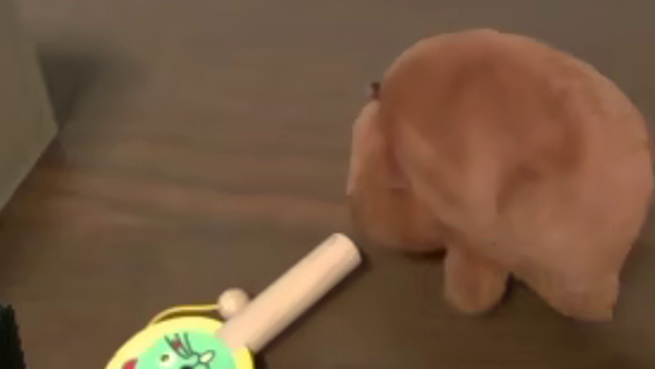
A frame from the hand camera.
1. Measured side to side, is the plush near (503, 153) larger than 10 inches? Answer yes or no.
no
